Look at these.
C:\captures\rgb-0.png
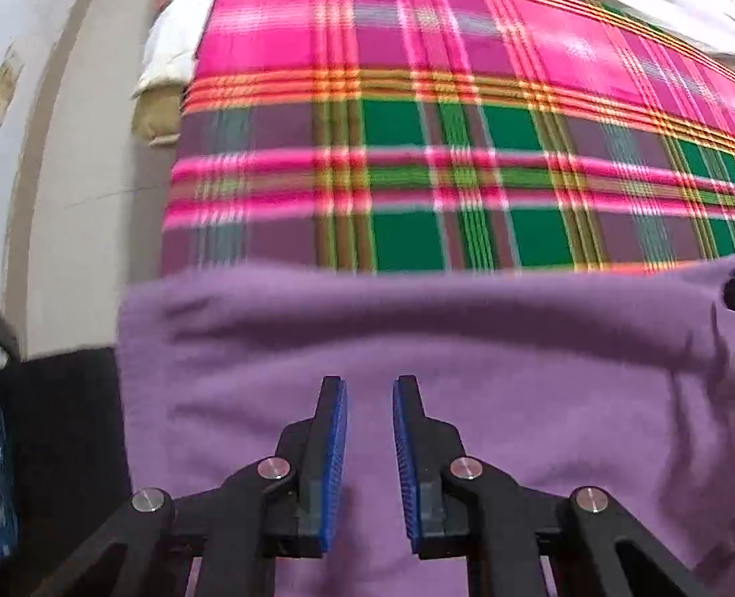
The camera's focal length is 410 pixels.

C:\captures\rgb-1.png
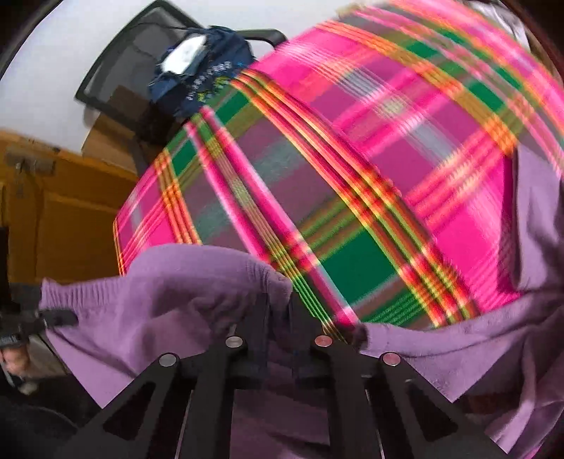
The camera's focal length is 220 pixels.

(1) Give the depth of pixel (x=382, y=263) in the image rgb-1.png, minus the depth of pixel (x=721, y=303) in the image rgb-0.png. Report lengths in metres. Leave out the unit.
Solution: -0.071
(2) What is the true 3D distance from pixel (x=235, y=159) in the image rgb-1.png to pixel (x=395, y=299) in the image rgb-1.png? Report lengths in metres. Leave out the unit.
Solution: 0.172
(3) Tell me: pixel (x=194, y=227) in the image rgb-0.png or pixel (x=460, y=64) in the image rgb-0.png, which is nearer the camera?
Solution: pixel (x=194, y=227) in the image rgb-0.png
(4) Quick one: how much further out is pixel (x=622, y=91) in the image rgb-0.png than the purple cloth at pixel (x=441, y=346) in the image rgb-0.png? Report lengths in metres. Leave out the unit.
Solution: 0.073
